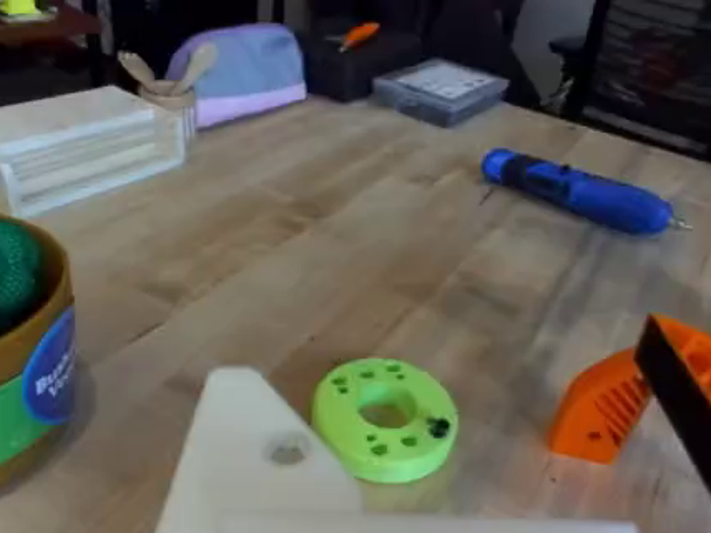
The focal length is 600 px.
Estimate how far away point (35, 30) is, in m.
1.46
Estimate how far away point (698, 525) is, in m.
0.35
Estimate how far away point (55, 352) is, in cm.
30.1
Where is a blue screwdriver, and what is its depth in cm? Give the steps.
Location: (617, 205)
Endpoints: (483, 165), (690, 227)
Span in the image = sqrt((690 - 483)^2 + (227 - 165)^2) = 216 px
Actual span: about 23.9 cm
Depth = focal length * actual span / span in the image = 600 * 23.9 / 216 = 66.4 cm
